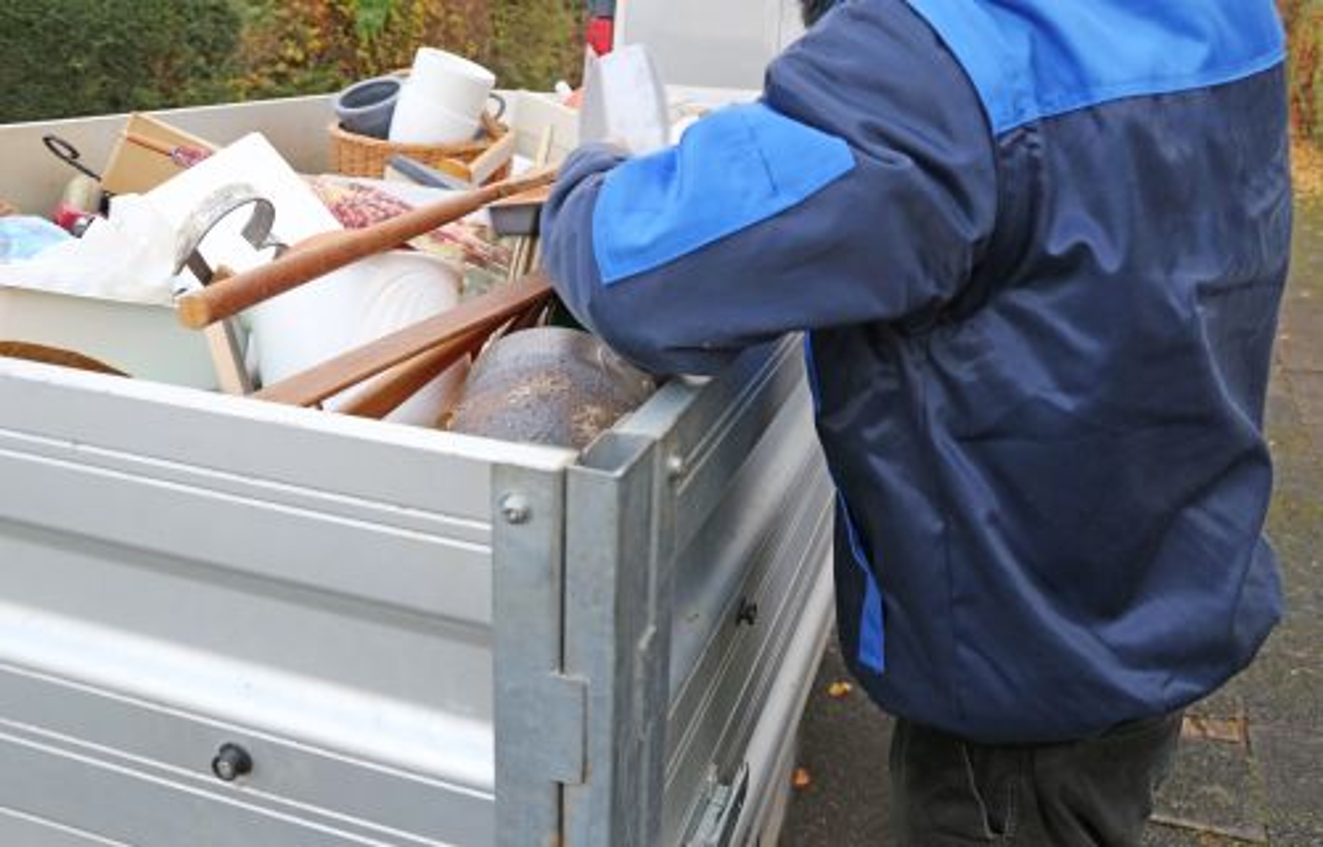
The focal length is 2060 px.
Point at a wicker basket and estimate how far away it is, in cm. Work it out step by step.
Pixel: (435, 157)
Edge pixels: (332, 154), (506, 162)
Apparent span = sqrt((506 - 332)**2 + (162 - 154)**2) = 174 px
Actual span ~ 27.0 cm
Distance from the camera = focal length * actual span / apparent span = 2060 * 27.0 / 174 = 319.7 cm
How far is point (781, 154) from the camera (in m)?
1.98
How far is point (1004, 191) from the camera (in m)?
2.03
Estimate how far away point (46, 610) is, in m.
2.11
